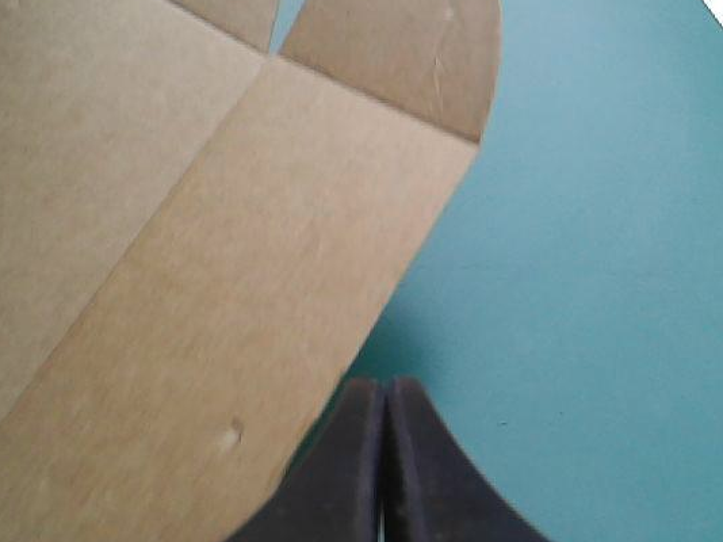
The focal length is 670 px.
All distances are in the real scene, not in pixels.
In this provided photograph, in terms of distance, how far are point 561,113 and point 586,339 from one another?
6.61 inches

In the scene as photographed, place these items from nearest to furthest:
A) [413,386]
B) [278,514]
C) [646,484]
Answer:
[278,514]
[413,386]
[646,484]

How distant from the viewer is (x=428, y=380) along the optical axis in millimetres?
297

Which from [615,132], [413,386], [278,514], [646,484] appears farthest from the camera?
[615,132]

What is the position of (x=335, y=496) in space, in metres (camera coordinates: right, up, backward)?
(-0.003, -0.027, -0.081)

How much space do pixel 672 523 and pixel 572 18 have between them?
1.179 feet

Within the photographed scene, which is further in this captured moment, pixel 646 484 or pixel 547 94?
pixel 547 94

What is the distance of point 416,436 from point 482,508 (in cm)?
1.9

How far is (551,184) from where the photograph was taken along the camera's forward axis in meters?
0.375

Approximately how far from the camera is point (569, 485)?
0.881 feet

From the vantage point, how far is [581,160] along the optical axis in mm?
388

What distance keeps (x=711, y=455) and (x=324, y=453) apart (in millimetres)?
243

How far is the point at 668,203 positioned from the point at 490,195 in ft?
0.320

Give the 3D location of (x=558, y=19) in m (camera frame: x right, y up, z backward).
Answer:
(0.143, 0.182, -0.480)

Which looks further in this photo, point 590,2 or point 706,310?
point 590,2

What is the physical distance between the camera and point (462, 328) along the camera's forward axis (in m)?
0.314

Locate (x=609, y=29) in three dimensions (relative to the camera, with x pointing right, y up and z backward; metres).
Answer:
(0.178, 0.173, -0.473)

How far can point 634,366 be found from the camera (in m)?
0.302

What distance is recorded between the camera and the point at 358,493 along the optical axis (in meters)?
0.082

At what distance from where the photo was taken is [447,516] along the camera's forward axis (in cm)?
7.7

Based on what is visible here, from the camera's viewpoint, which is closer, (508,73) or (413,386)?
(413,386)

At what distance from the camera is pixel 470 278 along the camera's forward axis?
1.091 ft

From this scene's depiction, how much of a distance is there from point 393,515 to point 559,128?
35.1 centimetres
